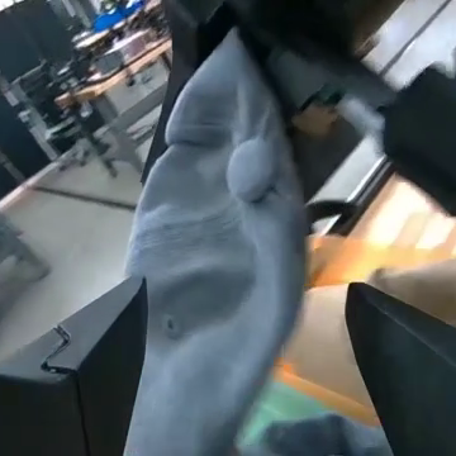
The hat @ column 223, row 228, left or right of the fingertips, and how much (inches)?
left 0.4 in

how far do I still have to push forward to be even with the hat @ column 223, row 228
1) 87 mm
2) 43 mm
2

